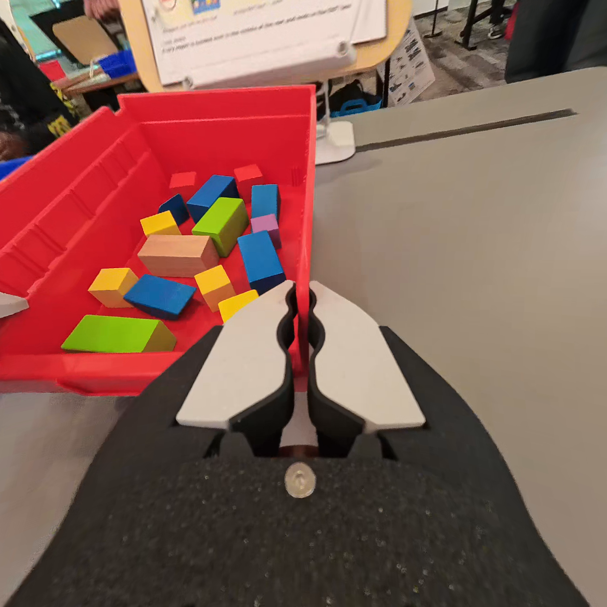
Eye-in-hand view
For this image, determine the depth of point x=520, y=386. Roughly 6.5 inches.
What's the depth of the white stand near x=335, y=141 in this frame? The camera is 17.6 inches from the white stand near x=335, y=141.
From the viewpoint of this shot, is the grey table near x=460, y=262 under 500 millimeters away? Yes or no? yes
